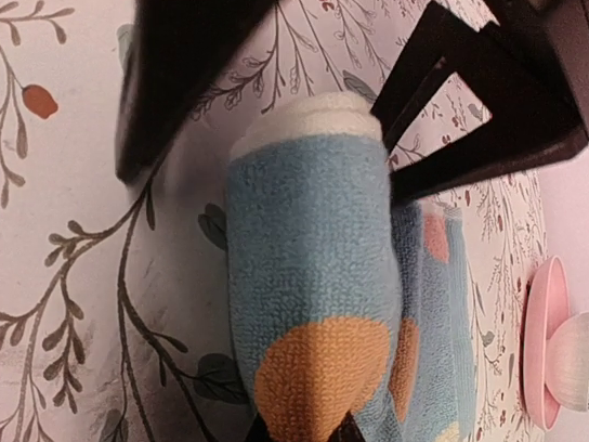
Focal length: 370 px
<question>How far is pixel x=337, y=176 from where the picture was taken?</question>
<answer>3.1 in</answer>
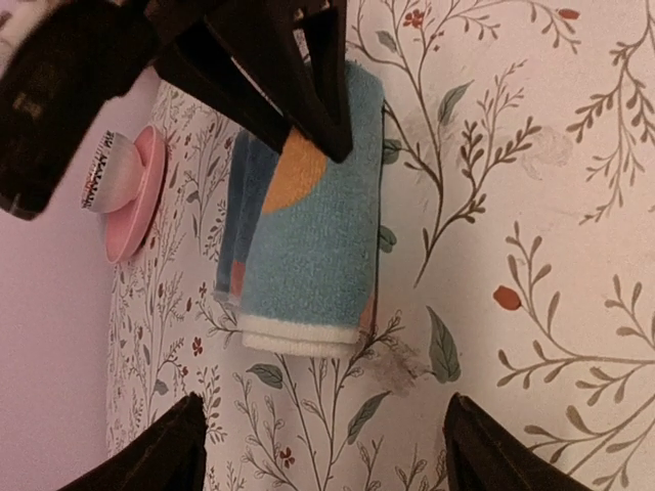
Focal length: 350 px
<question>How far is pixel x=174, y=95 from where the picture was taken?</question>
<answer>18.5 in</answer>
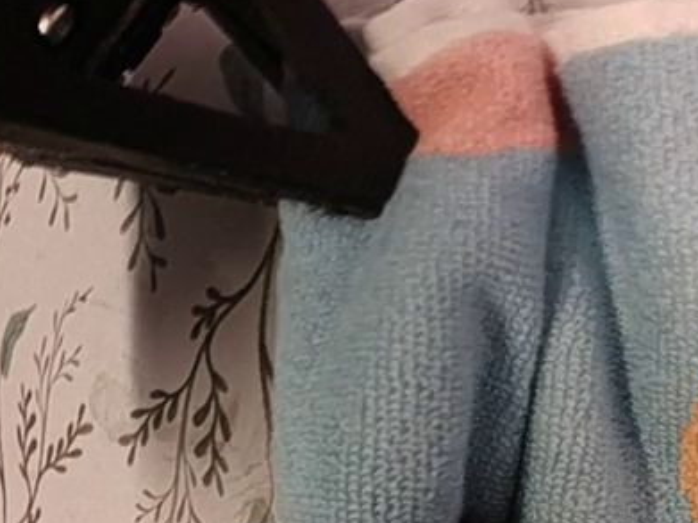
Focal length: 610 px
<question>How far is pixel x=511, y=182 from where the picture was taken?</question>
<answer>3.4 in</answer>
